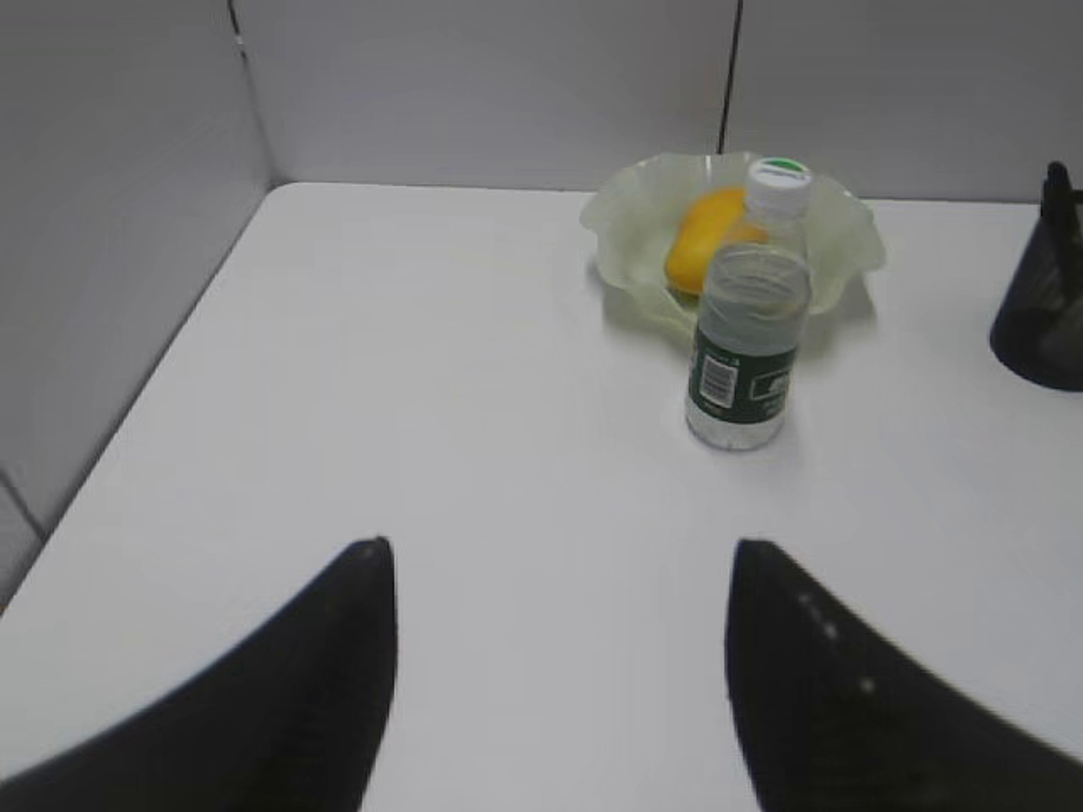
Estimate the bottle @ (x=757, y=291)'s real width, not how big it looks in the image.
About 56 mm
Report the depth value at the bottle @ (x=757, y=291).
About 433 mm
